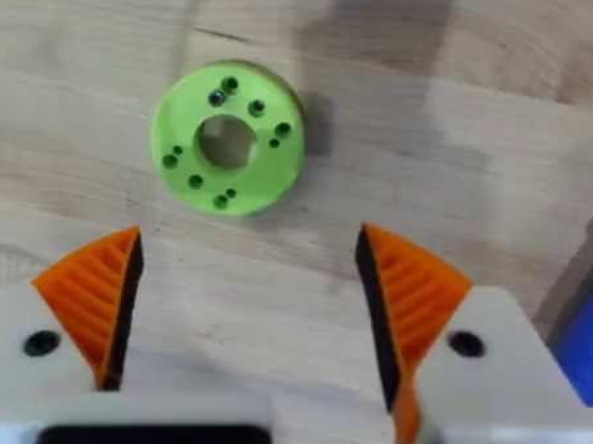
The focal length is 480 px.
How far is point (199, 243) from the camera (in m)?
0.322
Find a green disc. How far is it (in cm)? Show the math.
Pixel: (228, 88)
Edges: (151, 138), (303, 138)
Size in pixels = 303 - 151 = 152 px
True size ≈ 8.7 cm
Depth = focal length · true size / size in pixels = 480 · 8.7 / 152 = 27.5 cm
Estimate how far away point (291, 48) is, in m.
0.263
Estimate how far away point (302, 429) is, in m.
0.383
